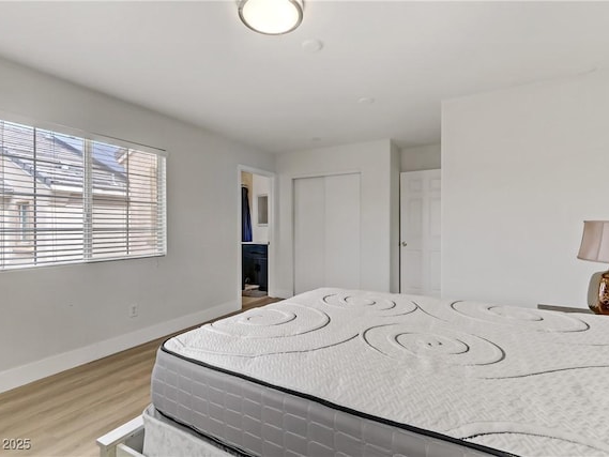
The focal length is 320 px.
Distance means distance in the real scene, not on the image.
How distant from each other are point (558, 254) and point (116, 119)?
4047mm

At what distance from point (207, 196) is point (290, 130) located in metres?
1.32

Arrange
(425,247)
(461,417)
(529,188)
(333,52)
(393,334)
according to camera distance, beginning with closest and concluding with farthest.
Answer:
(461,417), (393,334), (333,52), (529,188), (425,247)

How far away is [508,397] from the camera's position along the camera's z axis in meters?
0.81

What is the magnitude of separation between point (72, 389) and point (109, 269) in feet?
3.34

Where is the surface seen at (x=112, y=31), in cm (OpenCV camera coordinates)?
(-117, -121, 197)

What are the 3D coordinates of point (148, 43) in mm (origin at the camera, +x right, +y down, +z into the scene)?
(-1015, -1205, 2086)

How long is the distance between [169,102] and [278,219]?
8.27 ft

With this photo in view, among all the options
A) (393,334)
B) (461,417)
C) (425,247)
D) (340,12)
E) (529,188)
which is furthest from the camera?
(425,247)

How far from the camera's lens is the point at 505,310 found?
1.67 meters

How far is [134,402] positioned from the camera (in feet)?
7.01

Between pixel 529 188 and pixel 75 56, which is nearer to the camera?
pixel 75 56

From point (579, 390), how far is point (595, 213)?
2285mm

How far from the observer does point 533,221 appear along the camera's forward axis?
2.64 metres

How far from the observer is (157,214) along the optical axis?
134 inches

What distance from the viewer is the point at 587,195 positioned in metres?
2.46

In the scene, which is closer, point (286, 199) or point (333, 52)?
point (333, 52)

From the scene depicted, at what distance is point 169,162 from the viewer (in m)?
3.49

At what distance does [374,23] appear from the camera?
73.7 inches

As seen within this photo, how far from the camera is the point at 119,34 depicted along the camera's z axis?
6.56 ft

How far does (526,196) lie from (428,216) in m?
1.79

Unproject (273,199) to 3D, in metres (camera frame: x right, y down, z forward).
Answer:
(-0.50, -0.47, 5.16)

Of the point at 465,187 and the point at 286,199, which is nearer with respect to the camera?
the point at 465,187
